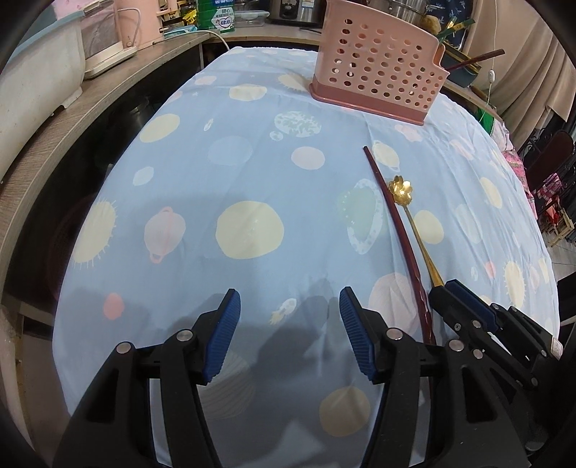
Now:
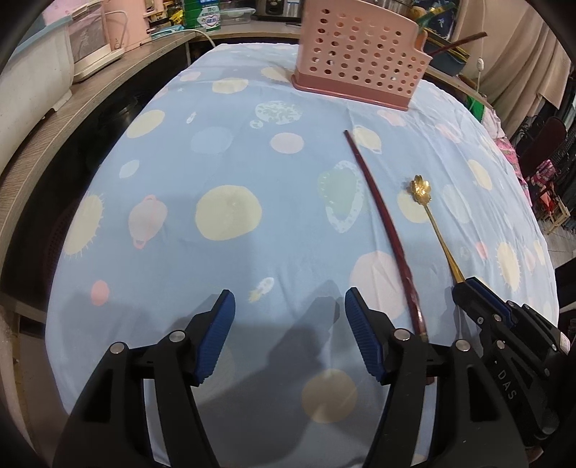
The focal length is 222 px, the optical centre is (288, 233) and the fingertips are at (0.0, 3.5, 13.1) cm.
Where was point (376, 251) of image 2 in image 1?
[394, 273]
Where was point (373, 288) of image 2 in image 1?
[389, 309]
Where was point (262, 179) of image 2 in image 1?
[284, 196]
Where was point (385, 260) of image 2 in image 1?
[402, 282]
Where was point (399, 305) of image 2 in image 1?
[413, 326]
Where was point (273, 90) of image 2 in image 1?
[291, 100]
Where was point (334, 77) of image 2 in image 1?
[354, 89]
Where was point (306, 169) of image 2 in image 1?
[327, 186]
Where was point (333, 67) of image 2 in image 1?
[353, 79]
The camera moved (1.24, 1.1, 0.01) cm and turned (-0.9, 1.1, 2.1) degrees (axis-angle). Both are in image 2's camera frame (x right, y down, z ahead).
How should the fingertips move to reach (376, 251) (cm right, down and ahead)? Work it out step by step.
In image 1: (394, 273)
Lens distortion: too large to triangulate
Depth ~ 15.0 cm
Right of the camera ~ 6.3 cm
Down from the camera ~ 1.3 cm
Offset = (right, down, depth) - fingertips = (6.3, 1.3, 15.0) - (0.0, 3.5, 13.1) = (6.3, -2.2, 1.9) cm
Would closing now pinch that exact spot? no
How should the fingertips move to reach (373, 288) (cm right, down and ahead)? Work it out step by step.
In image 1: (389, 309)
Lens distortion: too large to triangulate
Depth ~ 13.6 cm
Right of the camera ~ 5.6 cm
Down from the camera ~ 3.6 cm
Offset = (right, down, depth) - fingertips = (5.6, 3.6, 13.6) - (0.0, 3.5, 13.1) = (5.6, 0.1, 0.5) cm
Would closing now pinch that exact spot? no
